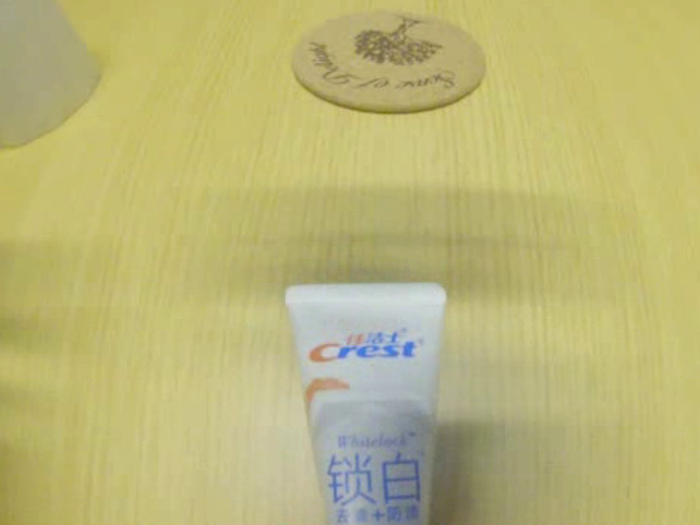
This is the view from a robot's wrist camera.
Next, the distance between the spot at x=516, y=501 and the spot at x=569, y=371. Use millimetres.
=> 54
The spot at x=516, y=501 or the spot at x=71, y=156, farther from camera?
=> spot at x=71, y=156
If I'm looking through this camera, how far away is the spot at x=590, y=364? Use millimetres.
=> 156
